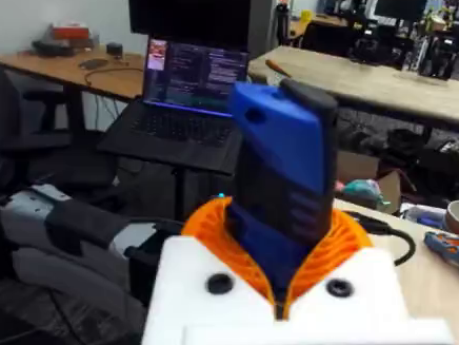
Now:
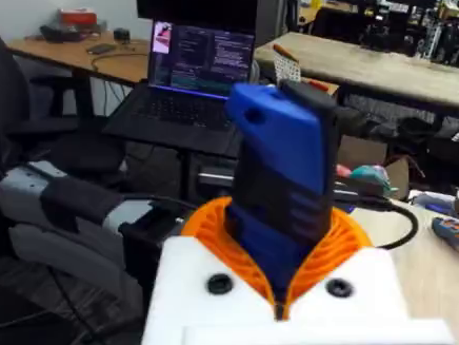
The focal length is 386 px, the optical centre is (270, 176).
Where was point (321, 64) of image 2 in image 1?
[312, 78]
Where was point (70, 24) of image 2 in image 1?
[62, 39]
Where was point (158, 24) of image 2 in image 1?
[153, 42]
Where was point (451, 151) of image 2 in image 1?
[440, 162]
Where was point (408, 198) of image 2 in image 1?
[400, 212]
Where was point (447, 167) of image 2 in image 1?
[437, 178]
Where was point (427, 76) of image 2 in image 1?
[415, 89]
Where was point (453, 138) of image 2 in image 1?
[441, 150]
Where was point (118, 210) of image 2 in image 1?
[123, 234]
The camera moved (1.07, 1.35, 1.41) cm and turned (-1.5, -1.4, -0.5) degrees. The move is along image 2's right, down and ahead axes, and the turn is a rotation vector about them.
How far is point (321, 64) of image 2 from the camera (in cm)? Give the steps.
In image 1: (312, 78)
Lens distortion: small
Corrected for the turn = (312, 78) rotated by (1.5, 1.4, 0.5) degrees = (323, 67)
Shift in y = 67 - 64 = 3 px, too small to triangulate
Depth ≈ 216.8 cm
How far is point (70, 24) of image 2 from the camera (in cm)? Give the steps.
In image 1: (62, 39)
Lens distortion: small
Corrected for the turn = (62, 39) rotated by (1.5, 1.4, 0.5) degrees = (73, 28)
Shift in y = 28 - 24 = 4 px, too small to triangulate
Depth ≈ 202.1 cm
